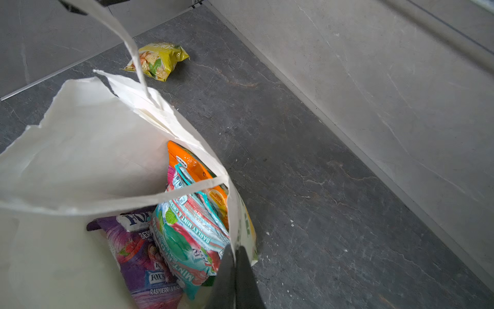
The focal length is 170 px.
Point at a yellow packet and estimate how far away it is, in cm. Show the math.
Location: (160, 57)
Edge pixels: (147, 44), (172, 70)
Size in the image = sqrt((172 - 147)^2 + (70 - 44)^2) = 36 px
Actual size: about 8.7 cm
Depth = focal length * actual size / size in the image = 170 * 8.7 / 36 = 41.1 cm
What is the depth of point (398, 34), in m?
0.25
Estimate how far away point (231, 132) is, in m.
0.40
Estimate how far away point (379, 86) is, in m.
0.30
